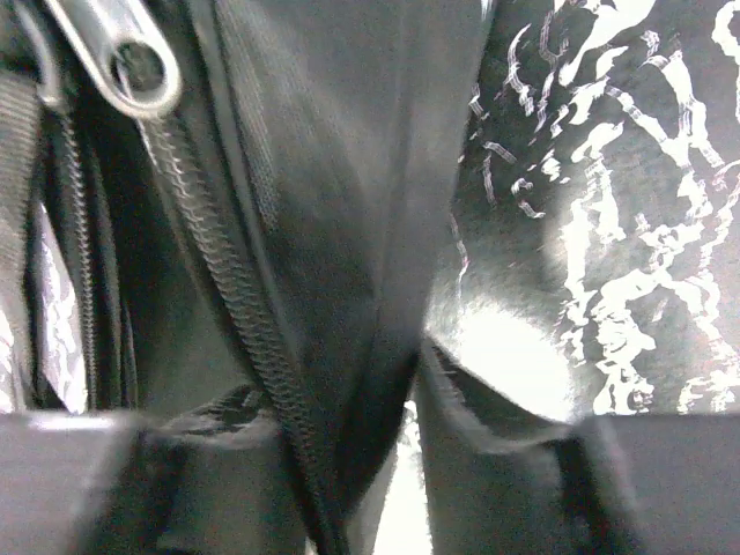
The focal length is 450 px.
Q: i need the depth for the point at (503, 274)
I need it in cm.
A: 25.1 cm
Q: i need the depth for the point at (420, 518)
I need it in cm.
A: 30.6 cm
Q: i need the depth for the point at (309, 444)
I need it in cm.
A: 8.9 cm
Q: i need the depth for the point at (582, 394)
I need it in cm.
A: 25.5 cm
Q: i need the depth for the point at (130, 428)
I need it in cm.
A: 3.4 cm
